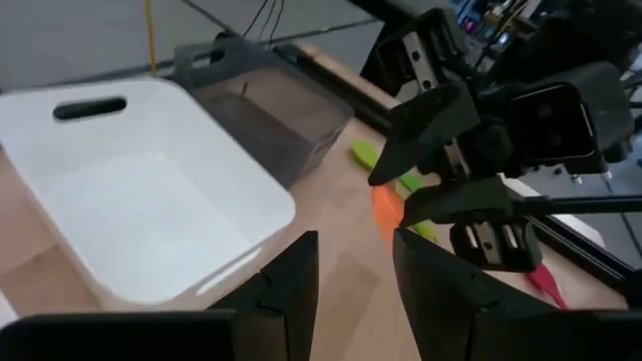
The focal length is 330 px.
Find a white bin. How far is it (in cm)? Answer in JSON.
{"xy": [168, 211], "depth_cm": 30.0}
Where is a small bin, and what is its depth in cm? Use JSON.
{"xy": [282, 115], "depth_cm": 47.9}
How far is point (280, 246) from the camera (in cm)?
32.8
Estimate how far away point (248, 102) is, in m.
0.476
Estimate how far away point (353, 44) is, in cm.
336.7
